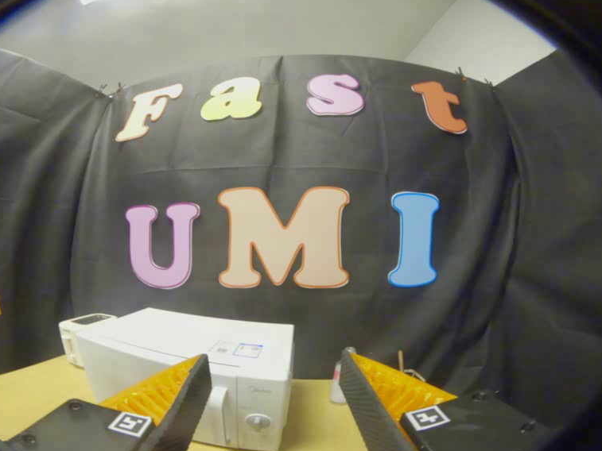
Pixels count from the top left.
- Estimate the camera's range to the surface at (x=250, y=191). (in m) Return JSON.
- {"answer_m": 0.728}
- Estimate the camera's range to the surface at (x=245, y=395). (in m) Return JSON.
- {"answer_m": 0.302}
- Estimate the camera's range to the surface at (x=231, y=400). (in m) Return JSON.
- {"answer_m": 0.302}
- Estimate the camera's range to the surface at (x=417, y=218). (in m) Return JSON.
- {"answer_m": 0.712}
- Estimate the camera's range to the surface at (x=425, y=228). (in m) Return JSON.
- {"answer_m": 0.709}
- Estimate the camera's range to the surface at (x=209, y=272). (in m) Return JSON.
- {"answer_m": 0.702}
